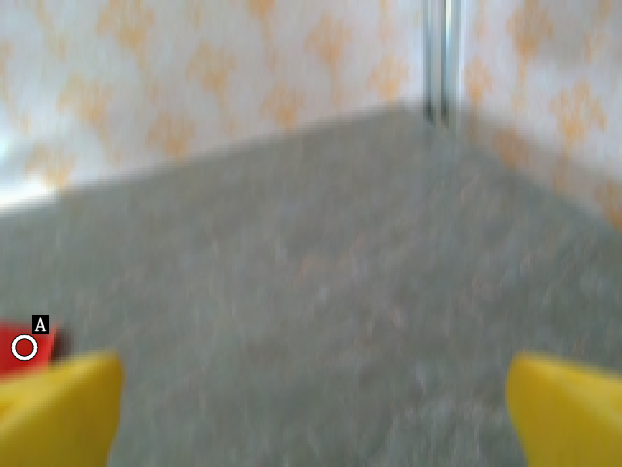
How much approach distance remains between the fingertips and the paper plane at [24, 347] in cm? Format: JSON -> {"result_cm": 11.8}
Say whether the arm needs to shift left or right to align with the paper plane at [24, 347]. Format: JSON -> {"result": "left"}
